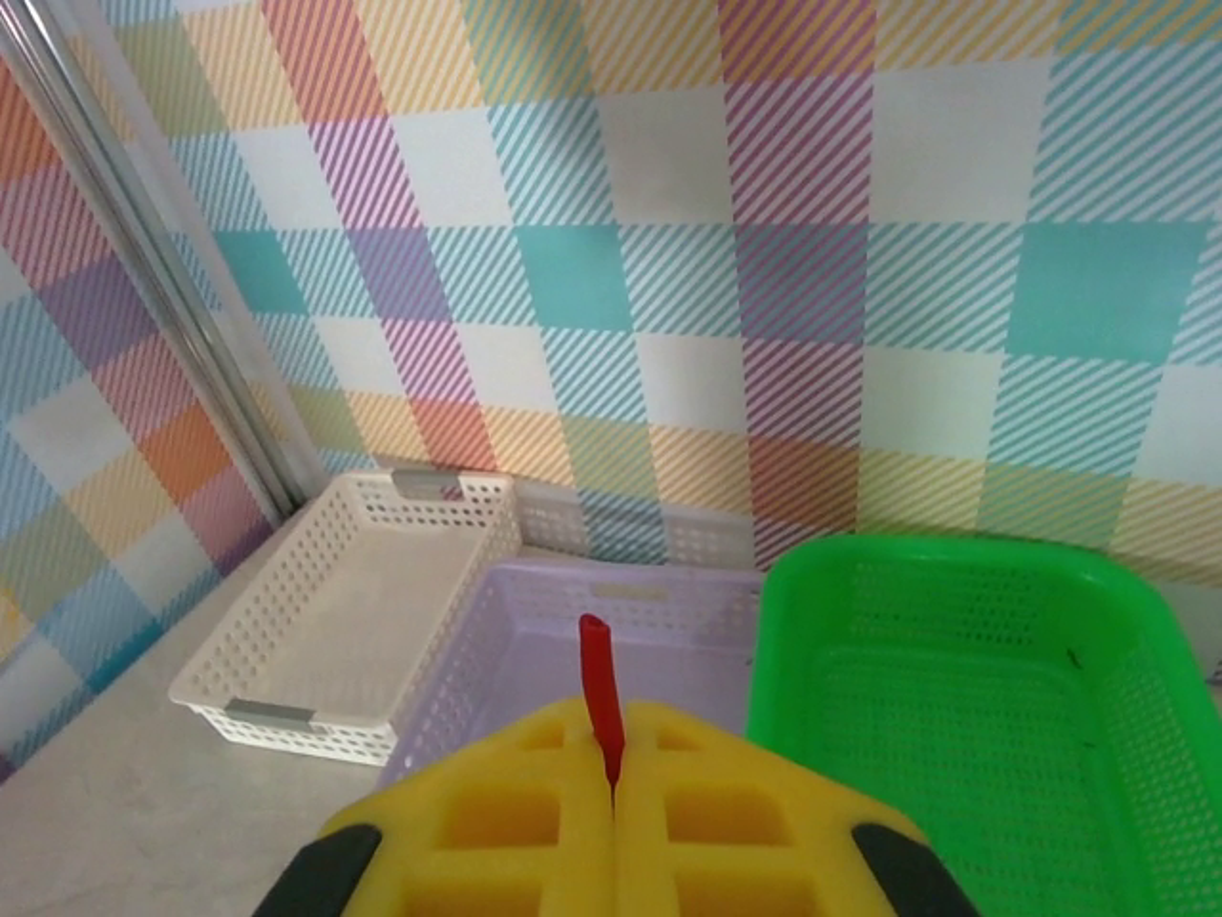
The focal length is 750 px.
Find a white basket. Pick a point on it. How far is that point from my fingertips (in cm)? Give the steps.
Where the fingertips would meet: pixel (614, 744), depth: about 9.3 cm
White basket: pixel (308, 669), depth: about 70.3 cm
Forward = object depth - fingertip depth = 70.3 - 9.3 = 61.0 cm
Right of the fingertips: about -27.8 cm
Down from the fingertips: about 16.1 cm
Straight-line distance = sqrt(forward^2 + right^2 + down^2) = sqrt(61.0^2 + (-27.8)^2 + 16.1^2) = 68.9 cm
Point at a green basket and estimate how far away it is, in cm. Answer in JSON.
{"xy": [1003, 688], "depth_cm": 56.2}
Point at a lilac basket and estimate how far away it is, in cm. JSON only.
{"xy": [680, 621], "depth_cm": 63.8}
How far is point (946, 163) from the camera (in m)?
0.430
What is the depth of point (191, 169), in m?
0.687
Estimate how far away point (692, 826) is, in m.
0.073
